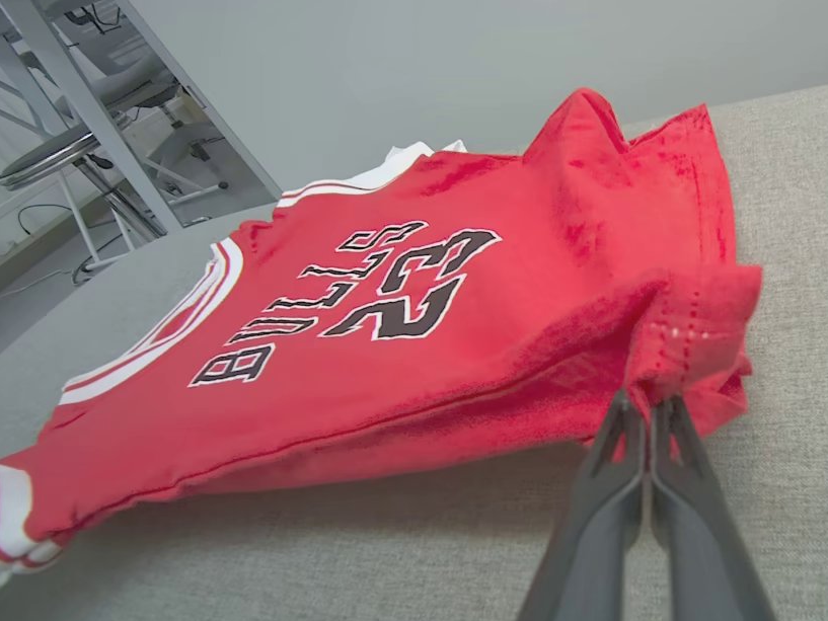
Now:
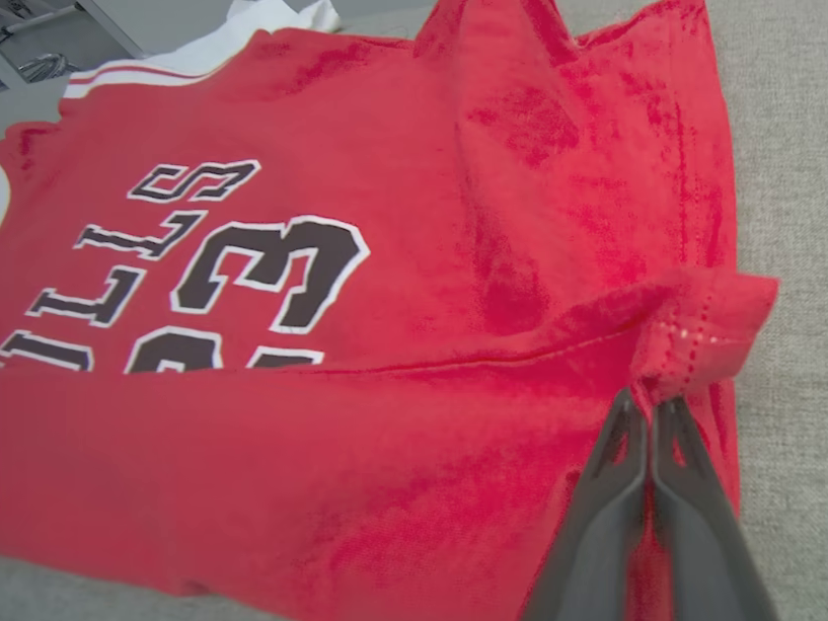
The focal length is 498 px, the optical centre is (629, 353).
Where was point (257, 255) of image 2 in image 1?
[431, 266]
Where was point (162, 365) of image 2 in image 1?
[369, 316]
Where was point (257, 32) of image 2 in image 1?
[420, 157]
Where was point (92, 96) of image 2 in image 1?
[299, 203]
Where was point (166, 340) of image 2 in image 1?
[372, 307]
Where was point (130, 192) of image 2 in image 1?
[337, 248]
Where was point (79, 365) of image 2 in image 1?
[312, 333]
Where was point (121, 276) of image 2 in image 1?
[339, 285]
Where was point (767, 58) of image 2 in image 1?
[752, 139]
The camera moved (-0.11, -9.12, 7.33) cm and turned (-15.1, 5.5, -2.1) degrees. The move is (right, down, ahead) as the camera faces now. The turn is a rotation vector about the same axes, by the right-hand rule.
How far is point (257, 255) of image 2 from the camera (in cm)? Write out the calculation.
Same point in image 1: (431, 266)
Lens distortion: small
Corrected for the turn = (431, 266) rotated by (15.1, -5.5, 2.1) degrees = (358, 103)
Shift in y = 103 - 255 = -152 px
Pixels from centre = 103 - 353 = -250 px
Depth = (focal length · move down - pixels from centre · move ahead) / shift = (498 · (-9.12) - (-250) · 7.33) / (-152) = (-4541.76 - (-1832.5)) / (-152) = -2709.26 / (-152) = 17.8 cm
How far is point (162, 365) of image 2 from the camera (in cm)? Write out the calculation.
Same point in image 1: (369, 316)
Lens distortion: too large to triangulate
Depth by eye ≈ 16.4 cm
